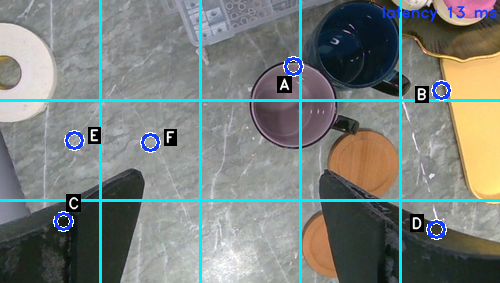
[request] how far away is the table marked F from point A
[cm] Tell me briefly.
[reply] Best guess: 20.4 cm.
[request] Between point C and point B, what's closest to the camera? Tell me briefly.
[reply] It looks like point C is nearer.
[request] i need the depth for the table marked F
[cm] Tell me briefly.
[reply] Maybe 41.2 cm.
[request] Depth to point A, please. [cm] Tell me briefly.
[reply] It's roughly 33.5 cm from the lens.
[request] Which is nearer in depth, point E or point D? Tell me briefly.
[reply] Point D is closer.
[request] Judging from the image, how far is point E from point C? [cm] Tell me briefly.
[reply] Just about 36.8 cm.
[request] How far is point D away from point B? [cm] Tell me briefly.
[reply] It comes to 40.5 cm.
